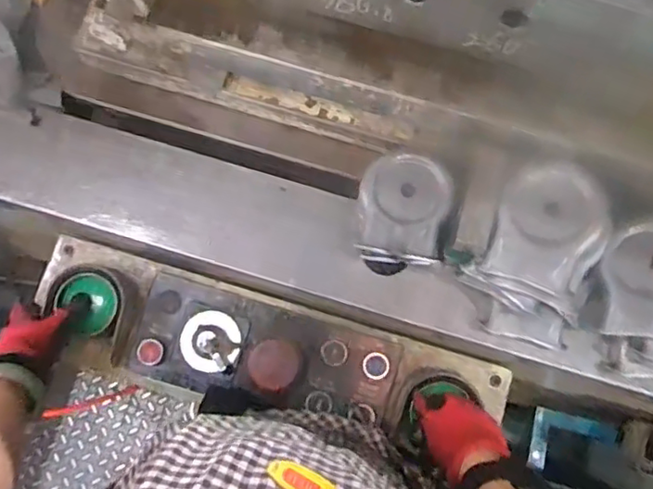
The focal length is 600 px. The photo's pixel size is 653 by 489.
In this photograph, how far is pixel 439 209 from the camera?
0.610 metres

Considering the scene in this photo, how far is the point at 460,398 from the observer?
612 millimetres

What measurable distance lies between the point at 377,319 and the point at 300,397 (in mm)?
126

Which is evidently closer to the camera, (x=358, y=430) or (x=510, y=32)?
(x=510, y=32)

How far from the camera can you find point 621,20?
0.449 metres

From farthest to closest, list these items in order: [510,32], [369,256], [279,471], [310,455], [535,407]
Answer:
[535,407] > [369,256] > [510,32] > [310,455] > [279,471]

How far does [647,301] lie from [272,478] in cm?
44.5

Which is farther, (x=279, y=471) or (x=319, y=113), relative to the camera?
(x=319, y=113)

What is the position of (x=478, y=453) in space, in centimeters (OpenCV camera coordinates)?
(13.5, 18.6, 53.6)

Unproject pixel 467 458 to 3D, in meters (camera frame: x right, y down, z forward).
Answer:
(0.123, 0.188, 0.529)

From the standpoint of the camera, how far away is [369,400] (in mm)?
676

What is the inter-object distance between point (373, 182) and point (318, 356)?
0.703ft

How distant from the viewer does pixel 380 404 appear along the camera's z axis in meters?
0.678

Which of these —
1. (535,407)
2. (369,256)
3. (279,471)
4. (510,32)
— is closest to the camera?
(279,471)

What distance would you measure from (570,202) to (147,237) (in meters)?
0.442

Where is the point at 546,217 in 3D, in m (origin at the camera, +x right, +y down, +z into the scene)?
(0.204, -0.025, 0.559)

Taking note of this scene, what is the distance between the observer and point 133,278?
0.701 metres

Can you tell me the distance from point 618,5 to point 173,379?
1.825ft

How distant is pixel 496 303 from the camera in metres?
0.607

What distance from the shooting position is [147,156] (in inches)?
27.04

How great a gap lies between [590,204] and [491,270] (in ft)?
0.352

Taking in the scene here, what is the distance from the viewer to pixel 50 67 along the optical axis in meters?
0.678

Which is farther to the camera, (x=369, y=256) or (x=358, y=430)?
(x=369, y=256)
